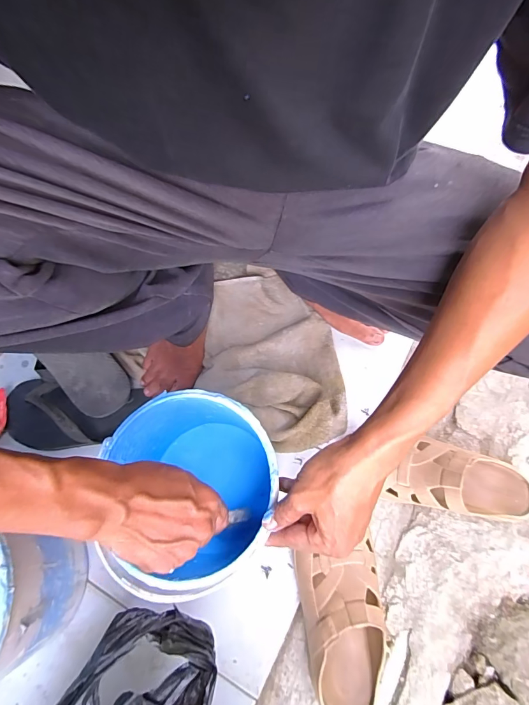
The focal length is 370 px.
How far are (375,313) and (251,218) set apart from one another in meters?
0.215

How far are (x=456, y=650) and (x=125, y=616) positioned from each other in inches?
17.70

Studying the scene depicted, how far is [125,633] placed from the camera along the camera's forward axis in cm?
26.8

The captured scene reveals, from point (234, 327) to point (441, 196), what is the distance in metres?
0.329

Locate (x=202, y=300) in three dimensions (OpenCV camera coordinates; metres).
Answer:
(-0.082, -0.069, 0.494)

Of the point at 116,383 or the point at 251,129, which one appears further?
the point at 116,383

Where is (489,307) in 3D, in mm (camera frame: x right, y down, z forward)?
(162, -32, 269)

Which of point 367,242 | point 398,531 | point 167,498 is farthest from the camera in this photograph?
point 398,531

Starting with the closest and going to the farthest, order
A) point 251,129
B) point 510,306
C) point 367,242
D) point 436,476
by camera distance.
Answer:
point 251,129 < point 510,306 < point 367,242 < point 436,476

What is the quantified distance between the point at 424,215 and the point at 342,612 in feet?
1.376

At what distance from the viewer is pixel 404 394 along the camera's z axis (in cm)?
28.9

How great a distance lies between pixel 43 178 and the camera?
0.793 feet

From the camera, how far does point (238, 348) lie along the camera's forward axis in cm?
55.2

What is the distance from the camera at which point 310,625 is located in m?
0.439

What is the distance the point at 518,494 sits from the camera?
1.595ft

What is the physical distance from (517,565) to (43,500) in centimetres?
57.8

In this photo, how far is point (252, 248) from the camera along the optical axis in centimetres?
37.3

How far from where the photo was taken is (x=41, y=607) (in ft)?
1.287

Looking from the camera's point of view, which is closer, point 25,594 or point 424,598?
point 25,594

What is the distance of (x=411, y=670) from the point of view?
1.509 feet

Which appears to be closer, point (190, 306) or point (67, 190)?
point (67, 190)

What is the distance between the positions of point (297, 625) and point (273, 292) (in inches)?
18.10

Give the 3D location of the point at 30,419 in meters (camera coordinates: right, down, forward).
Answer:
(-0.351, 0.100, 0.561)
